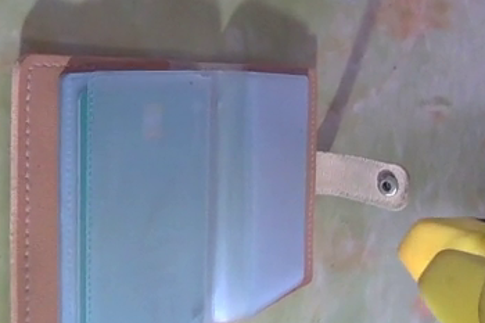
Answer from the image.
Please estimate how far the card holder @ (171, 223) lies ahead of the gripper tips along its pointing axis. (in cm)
6.5
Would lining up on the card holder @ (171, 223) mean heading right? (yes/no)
No.
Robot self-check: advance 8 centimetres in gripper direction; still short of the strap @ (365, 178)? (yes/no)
Yes.
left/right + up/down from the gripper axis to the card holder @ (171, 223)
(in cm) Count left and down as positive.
[1.6, 5.6]
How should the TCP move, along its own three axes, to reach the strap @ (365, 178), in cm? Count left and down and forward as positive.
[-6.9, 9.4, 13.7]
